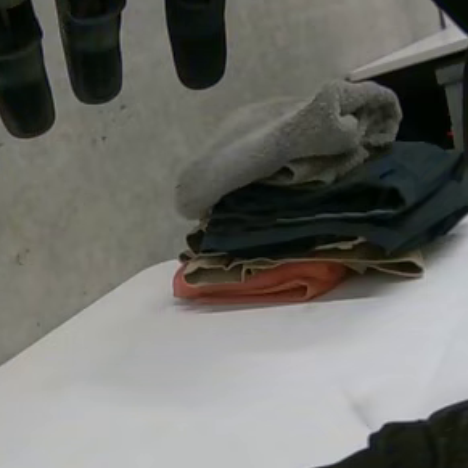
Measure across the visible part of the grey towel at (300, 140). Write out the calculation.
True size ~ 22.9 cm
Edges: (181, 174), (401, 112)
Size in the image = sqrt((401 - 181)**2 + (174 - 112)**2) = 229 px
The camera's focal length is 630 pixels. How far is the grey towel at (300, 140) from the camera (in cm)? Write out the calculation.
Distance from the camera = focal length * true size / size in the image = 630 * 22.9 / 229 = 63.0 cm
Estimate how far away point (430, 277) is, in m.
0.60
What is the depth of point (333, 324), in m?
0.57
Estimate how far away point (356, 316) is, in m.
0.57
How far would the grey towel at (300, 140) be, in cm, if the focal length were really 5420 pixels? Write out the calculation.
Distance from the camera = focal length * true size / size in the image = 5420 * 22.9 / 229 = 542.0 cm
